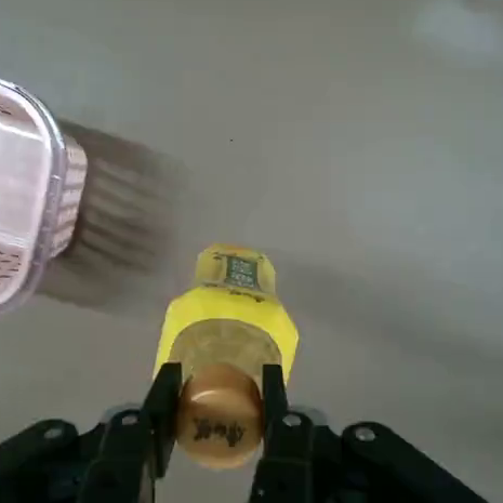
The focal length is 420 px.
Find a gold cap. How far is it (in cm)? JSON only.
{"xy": [220, 405], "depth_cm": 13.4}
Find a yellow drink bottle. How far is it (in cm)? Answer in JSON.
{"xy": [227, 327], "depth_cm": 17.2}
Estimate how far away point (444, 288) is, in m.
0.566
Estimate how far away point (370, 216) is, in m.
0.545
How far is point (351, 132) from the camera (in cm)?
52.7
